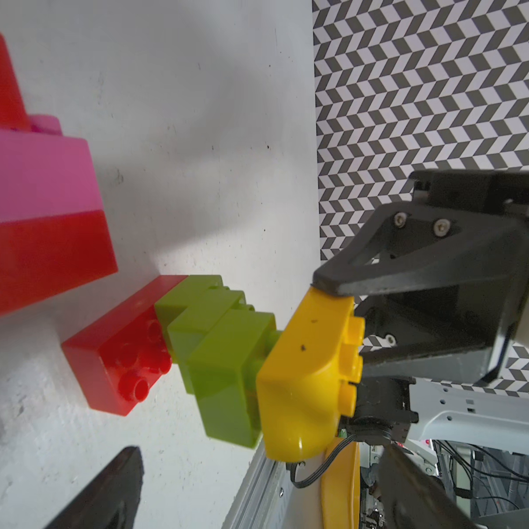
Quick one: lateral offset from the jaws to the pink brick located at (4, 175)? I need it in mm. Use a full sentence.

The horizontal offset in the image from the tool tip to the pink brick located at (4, 175) is 55 millimetres left.

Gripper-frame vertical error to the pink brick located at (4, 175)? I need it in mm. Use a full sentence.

The gripper's vertical error to the pink brick located at (4, 175), expressed in its own frame, is 78 millimetres up.

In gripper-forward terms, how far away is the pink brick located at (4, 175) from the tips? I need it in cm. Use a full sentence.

The along-axis distance from the fingertips to the pink brick located at (4, 175) works out to 0.8 centimetres.

